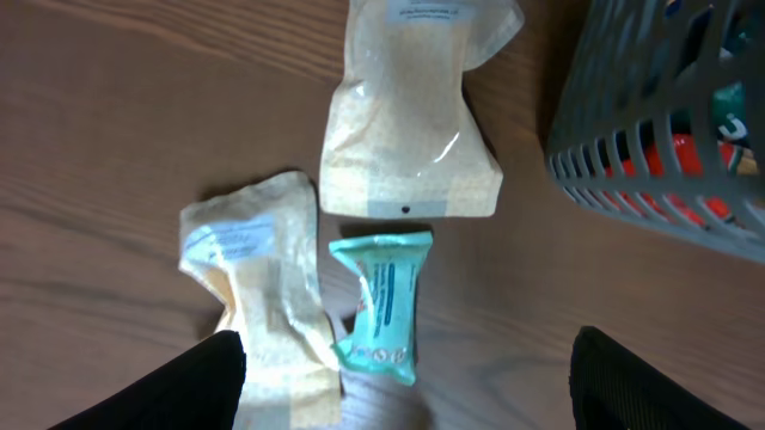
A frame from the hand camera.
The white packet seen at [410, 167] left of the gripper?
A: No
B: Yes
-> A
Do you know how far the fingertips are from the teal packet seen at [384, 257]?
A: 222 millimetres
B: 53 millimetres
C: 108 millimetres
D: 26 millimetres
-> A
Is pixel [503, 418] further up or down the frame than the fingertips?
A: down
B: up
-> A
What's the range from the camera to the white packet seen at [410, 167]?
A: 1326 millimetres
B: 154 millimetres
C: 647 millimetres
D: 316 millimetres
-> D
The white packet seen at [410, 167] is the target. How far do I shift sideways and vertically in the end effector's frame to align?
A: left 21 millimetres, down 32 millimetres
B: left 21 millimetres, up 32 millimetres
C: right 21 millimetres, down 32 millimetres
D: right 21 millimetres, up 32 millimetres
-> C
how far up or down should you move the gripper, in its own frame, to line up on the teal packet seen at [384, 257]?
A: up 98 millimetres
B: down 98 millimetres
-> B
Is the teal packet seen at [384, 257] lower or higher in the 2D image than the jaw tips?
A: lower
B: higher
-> B
